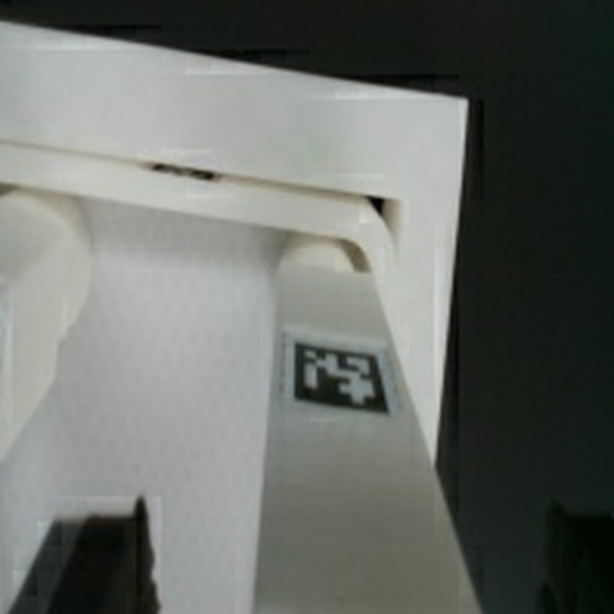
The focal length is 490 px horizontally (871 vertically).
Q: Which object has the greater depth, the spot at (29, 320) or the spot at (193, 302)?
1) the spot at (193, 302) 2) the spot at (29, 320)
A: 1)
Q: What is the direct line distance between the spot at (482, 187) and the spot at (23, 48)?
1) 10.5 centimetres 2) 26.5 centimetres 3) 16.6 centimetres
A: 3)
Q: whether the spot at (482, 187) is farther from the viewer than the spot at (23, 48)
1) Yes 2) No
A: 1)
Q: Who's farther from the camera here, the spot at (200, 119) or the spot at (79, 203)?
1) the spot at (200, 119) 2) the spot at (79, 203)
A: 2)
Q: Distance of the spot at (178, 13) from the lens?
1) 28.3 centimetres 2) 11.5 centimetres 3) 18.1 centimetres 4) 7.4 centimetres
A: 3)
